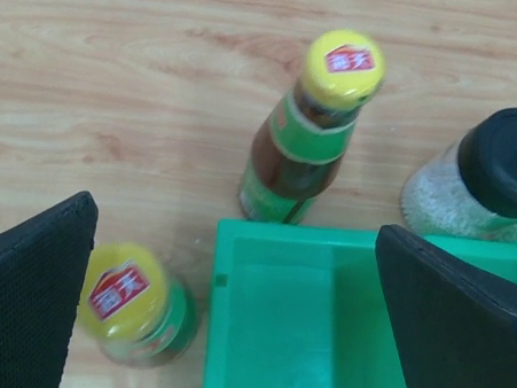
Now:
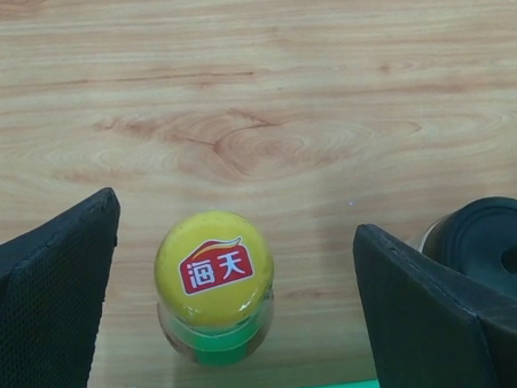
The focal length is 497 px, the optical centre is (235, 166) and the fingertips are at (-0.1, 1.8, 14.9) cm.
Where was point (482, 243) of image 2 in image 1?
[507, 142]
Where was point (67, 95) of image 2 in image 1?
[166, 4]
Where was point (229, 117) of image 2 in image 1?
[301, 44]
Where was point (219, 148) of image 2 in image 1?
[289, 67]
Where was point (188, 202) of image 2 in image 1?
[259, 105]
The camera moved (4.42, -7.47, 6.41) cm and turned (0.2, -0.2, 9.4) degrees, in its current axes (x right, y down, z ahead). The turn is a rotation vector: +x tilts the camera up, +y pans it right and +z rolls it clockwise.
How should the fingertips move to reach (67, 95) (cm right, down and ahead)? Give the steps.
Match in image 1: (166, 4)
Lens distortion: small
Corrected for the turn = (166, 4) rotated by (-0.2, 0.2, -9.4) degrees = (142, 19)
Disparity in y = 19 - 95 = -76 px
Pixels from centre = 19 - 166 = -147 px
Depth = (focal length * move down - pixels from centre * move ahead) / disparity = (497 * (-7.47) - (-147) * 6.41) / (-76) = (-3712.59 - (-942.27)) / (-76) = -2770.32 / (-76) = 36.5 cm
Right of the camera = (x - centre x) * depth / focal length = (67 - 235) * 36.5 / 497 = -12.3 cm
Down from the camera = (y - centre y) * depth / focal length = (95 - 166) * 36.5 / 497 = -5.2 cm
From the fingertips = (right, down, depth) - fingertips = (-12.3, -5.2, 36.5) - (-0.1, 1.8, 14.9) = (-12.2, -7.0, 21.6) cm
Between the fingers? no
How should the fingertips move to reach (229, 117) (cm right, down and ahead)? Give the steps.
Match in image 1: (301, 44)
Lens distortion: small
Corrected for the turn = (301, 44) rotated by (-0.2, 0.2, -9.4) degrees = (282, 37)
Disparity in y = 37 - 117 = -80 px
Pixels from centre = 37 - 166 = -129 px
Depth = (focal length * move down - pixels from centre * move ahead) / disparity = (497 * (-7.47) - (-129) * 6.41) / (-80) = (-3712.59 - (-826.89)) / (-80) = -2885.7 / (-80) = 36.1 cm
Right of the camera = (x - centre x) * depth / focal length = (229 - 235) * 36.1 / 497 = -0.4 cm
Down from the camera = (y - centre y) * depth / focal length = (117 - 166) * 36.1 / 497 = -3.6 cm
From the fingertips = (right, down, depth) - fingertips = (-0.4, -3.6, 36.1) - (-0.1, 1.8, 14.9) = (-0.3, -5.4, 21.2) cm
Between the fingers? no
